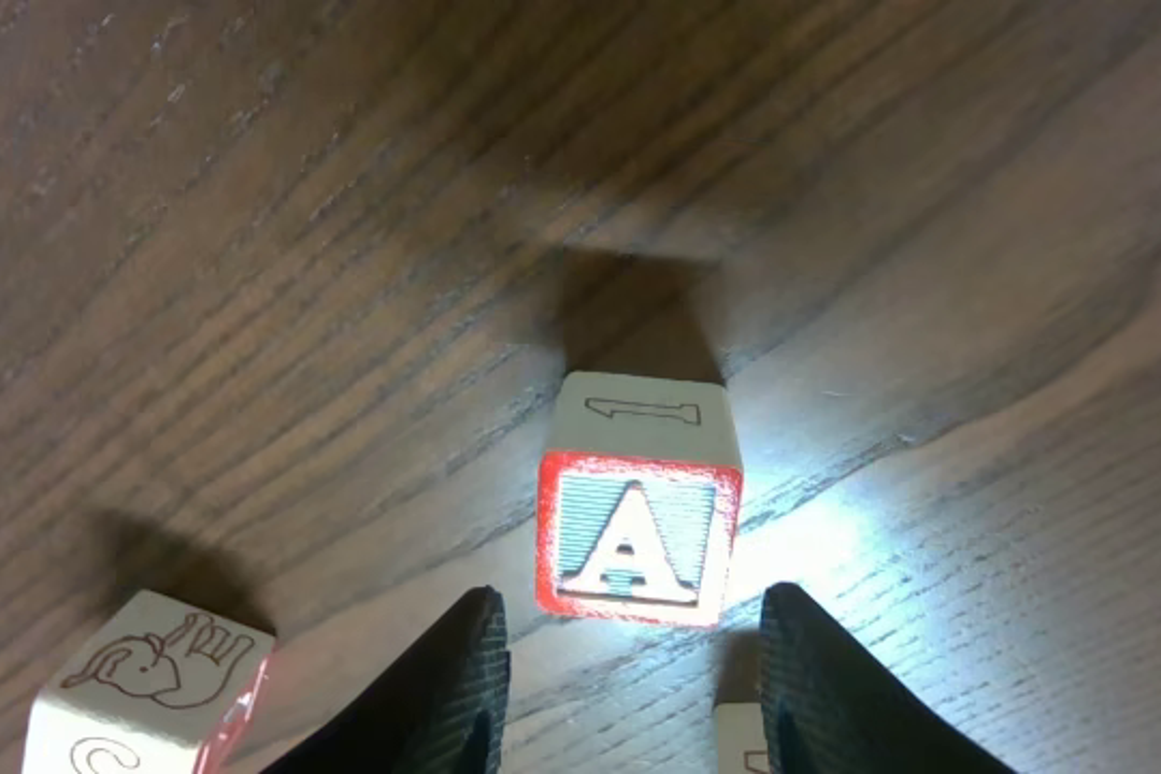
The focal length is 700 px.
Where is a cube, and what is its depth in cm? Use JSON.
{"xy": [639, 484], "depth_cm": 10.1}
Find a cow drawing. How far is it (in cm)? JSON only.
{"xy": [170, 669], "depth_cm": 13.8}
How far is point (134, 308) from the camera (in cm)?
12.7
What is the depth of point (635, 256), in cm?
11.8
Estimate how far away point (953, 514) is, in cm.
13.5
